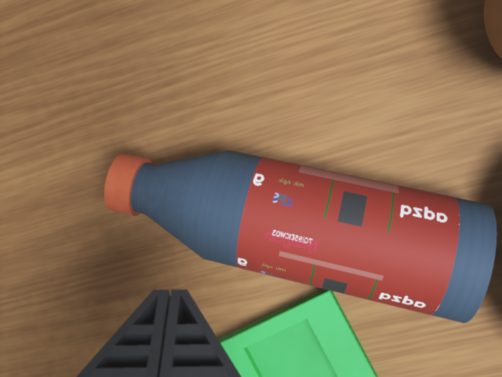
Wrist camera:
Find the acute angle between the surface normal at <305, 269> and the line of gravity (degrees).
36
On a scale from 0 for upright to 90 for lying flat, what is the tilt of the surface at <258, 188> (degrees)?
58
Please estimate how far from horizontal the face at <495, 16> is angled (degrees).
88
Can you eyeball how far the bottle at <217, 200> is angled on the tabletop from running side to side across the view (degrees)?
12
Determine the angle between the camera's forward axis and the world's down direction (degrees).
11
